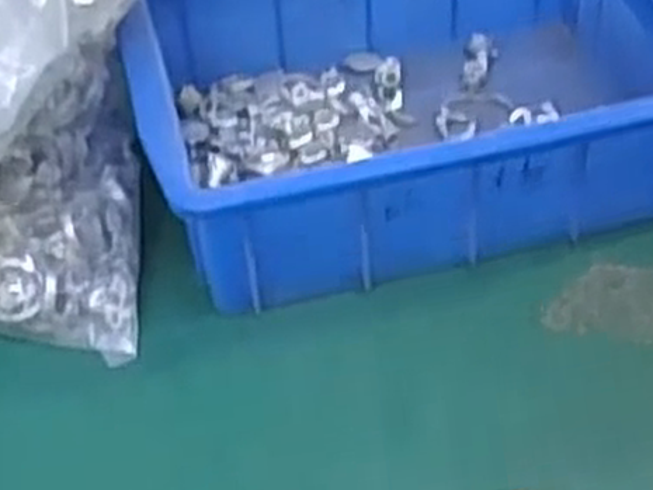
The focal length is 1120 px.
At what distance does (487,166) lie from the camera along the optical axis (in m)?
0.44

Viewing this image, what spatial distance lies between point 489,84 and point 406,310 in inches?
6.01

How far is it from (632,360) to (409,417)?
9.2 cm

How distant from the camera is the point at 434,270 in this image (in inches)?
18.60

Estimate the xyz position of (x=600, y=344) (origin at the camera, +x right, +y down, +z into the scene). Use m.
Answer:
(0.109, 0.040, 0.440)

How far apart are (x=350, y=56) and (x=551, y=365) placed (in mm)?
216

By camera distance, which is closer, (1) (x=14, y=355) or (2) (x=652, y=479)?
(2) (x=652, y=479)

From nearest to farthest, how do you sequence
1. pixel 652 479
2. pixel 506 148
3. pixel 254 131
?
pixel 652 479, pixel 506 148, pixel 254 131

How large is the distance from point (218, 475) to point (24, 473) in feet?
0.23

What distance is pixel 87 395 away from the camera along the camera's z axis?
1.442 ft

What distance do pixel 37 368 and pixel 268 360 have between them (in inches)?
3.63

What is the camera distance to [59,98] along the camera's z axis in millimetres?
467

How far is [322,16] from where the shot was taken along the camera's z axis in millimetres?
561

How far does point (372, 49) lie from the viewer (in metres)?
0.58

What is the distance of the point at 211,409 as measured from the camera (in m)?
0.43

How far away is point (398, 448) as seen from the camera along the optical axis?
408 mm

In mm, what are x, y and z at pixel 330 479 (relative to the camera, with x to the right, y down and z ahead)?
(2, 84, 403)

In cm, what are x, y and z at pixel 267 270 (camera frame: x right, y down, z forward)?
(-2.3, 1.0, 45.0)

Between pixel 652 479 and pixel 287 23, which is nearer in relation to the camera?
pixel 652 479

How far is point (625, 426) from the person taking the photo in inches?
16.25

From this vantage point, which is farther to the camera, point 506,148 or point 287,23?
point 287,23

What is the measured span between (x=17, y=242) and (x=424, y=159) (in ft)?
0.55

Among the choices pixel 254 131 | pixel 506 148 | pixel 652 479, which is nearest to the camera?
pixel 652 479
